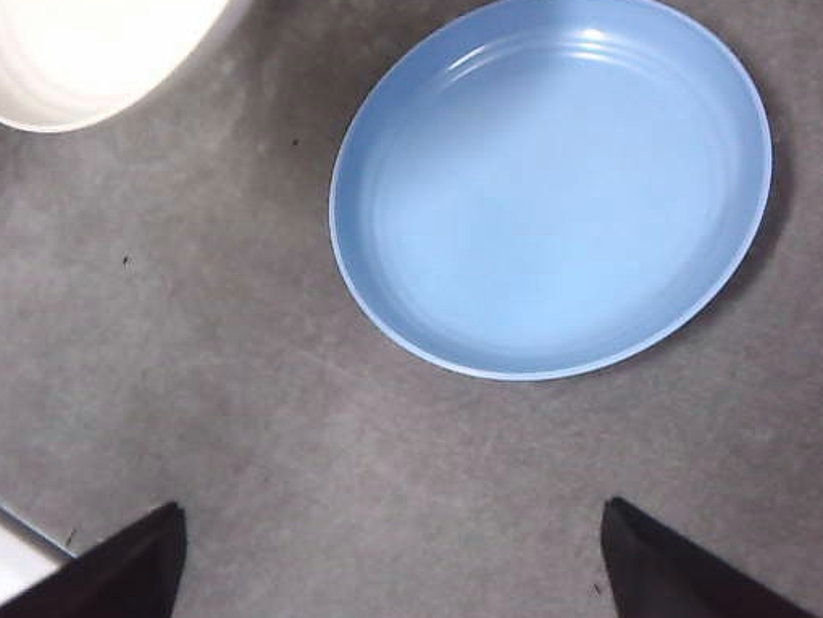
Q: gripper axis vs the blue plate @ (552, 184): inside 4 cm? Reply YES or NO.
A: NO
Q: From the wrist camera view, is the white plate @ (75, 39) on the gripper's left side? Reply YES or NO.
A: YES
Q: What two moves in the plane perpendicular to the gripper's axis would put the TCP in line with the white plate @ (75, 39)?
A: 14.7 cm to the left; 8.4 cm up
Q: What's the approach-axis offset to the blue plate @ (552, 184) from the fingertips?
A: 25.4 cm
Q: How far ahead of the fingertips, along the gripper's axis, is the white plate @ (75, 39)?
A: 26.2 cm
